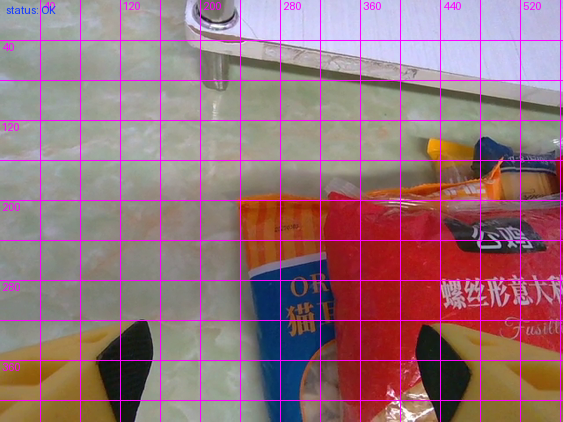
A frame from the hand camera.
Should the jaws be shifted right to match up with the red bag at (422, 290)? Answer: Yes.
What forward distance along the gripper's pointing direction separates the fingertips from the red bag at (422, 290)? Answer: 4.9 cm.
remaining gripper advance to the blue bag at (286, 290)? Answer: 7.7 cm.
